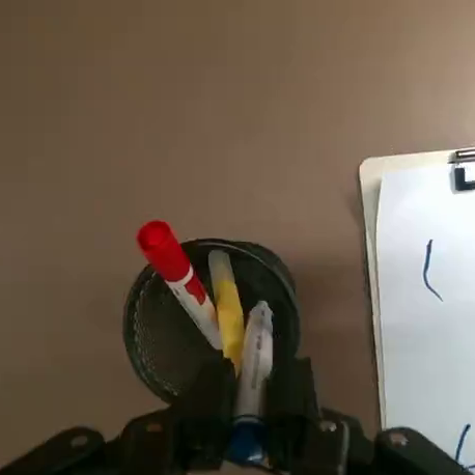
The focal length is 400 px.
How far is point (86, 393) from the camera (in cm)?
30.6
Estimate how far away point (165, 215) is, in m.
0.296
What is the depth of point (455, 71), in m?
0.279
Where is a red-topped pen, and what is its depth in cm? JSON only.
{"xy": [158, 243], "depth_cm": 15.7}
